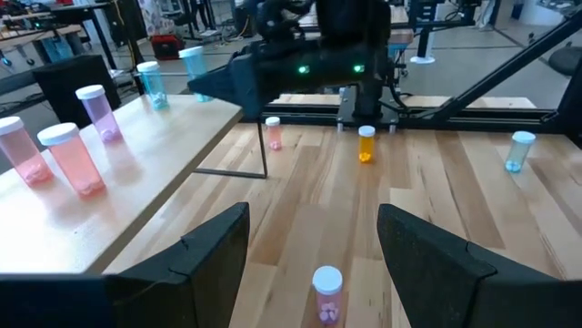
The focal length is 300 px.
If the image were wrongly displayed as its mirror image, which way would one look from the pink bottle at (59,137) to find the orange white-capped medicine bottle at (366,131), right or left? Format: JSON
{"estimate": "left"}
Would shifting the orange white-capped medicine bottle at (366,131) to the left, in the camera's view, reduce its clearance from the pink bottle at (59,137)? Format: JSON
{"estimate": "yes"}
